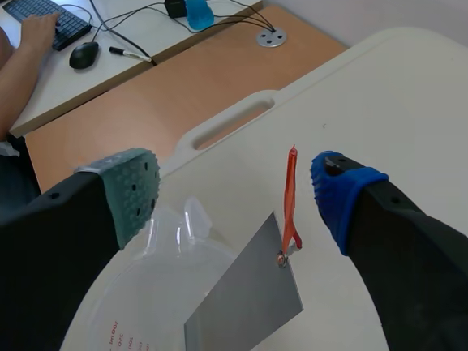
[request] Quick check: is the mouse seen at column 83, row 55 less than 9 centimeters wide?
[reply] yes
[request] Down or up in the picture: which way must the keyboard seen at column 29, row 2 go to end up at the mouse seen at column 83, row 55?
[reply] down
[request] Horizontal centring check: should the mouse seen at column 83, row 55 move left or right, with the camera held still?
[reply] right
